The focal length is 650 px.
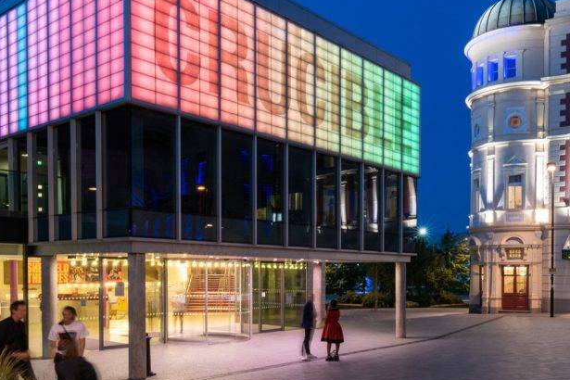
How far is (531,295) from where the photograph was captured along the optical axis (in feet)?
122

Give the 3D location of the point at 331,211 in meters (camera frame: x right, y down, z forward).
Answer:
(1.65, 0.76, 23.17)

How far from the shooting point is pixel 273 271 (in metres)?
26.5

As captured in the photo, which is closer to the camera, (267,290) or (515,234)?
(267,290)

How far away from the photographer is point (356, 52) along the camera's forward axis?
24.2 meters

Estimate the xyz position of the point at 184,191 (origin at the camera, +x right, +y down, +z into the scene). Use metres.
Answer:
(-2.65, 0.02, 17.74)

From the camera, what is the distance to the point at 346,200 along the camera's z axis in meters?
24.1

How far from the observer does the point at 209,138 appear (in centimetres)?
1843

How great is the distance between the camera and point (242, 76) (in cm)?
1924

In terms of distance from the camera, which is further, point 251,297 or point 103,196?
point 251,297

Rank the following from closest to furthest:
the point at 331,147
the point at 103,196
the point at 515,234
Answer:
the point at 103,196, the point at 331,147, the point at 515,234

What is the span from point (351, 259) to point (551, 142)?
61.8 ft

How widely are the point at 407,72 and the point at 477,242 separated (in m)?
15.7

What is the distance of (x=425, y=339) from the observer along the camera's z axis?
23539mm

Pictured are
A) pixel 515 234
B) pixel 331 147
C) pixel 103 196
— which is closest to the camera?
pixel 103 196

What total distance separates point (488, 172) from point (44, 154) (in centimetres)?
2692

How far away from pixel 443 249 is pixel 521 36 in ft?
52.7

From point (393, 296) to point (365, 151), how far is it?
805 inches

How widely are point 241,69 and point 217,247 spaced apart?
17.1 ft

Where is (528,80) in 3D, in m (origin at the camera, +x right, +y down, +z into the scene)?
(14.32, -6.43, 37.20)

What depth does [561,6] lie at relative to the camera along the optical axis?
36.8 m

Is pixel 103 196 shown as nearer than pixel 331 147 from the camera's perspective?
Yes

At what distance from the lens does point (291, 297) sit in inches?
1070
